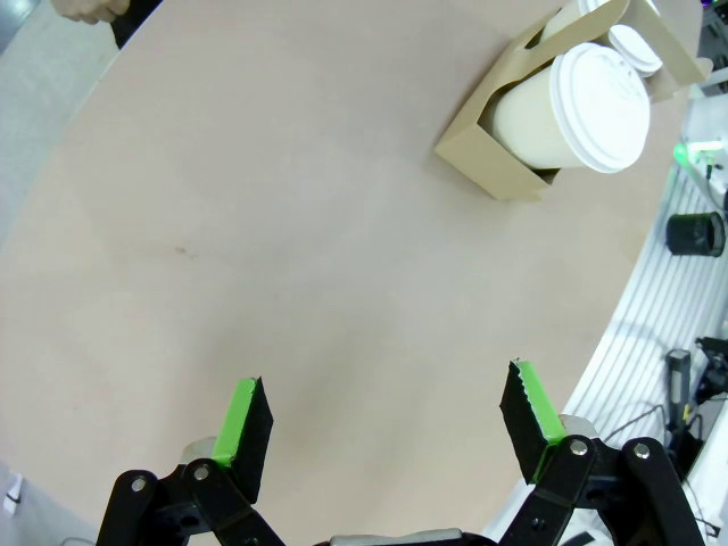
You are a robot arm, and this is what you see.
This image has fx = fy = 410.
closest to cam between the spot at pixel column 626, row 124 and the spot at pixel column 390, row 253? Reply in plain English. Of the spot at pixel column 390, row 253 and the spot at pixel column 626, row 124, the one nearer the lens is the spot at pixel column 626, row 124.
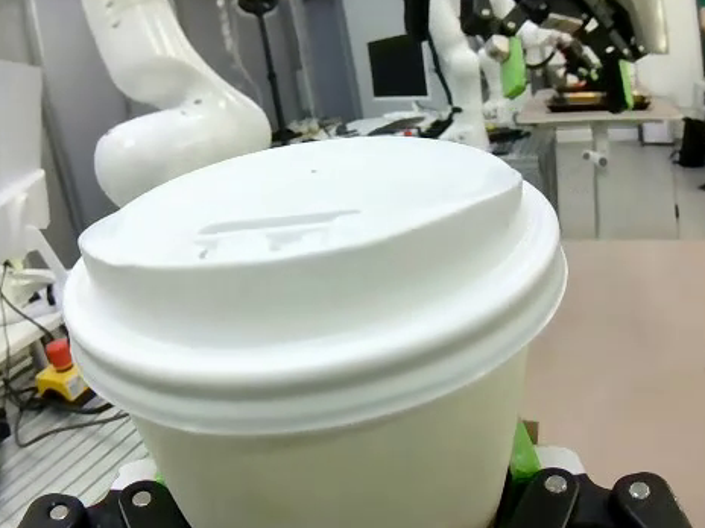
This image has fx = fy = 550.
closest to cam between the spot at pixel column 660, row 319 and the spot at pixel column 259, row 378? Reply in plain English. Of the spot at pixel column 259, row 378 and the spot at pixel column 660, row 319, the one nearer the lens is the spot at pixel column 259, row 378.
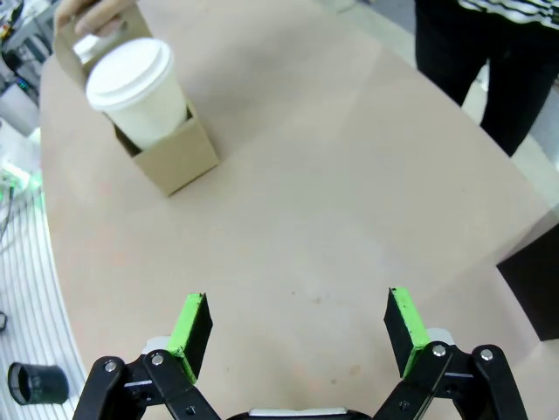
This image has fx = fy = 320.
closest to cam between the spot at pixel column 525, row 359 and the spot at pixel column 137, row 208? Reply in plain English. Of the spot at pixel column 137, row 208 and the spot at pixel column 525, row 359, the one nearer the lens is the spot at pixel column 525, row 359.
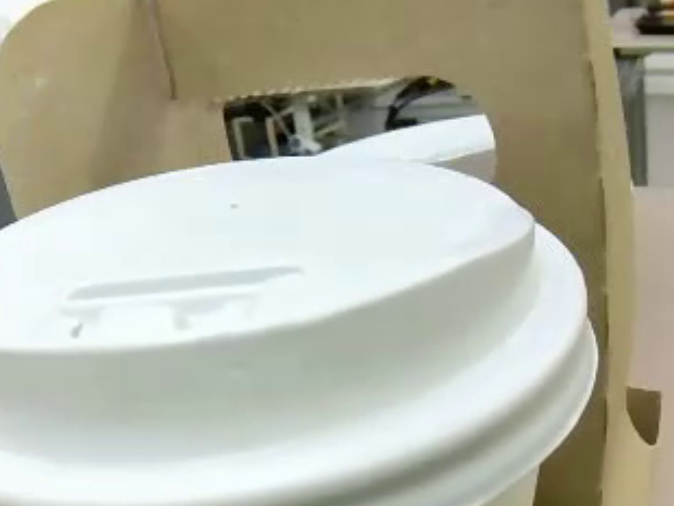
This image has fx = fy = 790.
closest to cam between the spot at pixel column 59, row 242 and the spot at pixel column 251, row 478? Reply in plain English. Of the spot at pixel column 251, row 478 and the spot at pixel column 59, row 242, the one nearer the lens is the spot at pixel column 251, row 478.
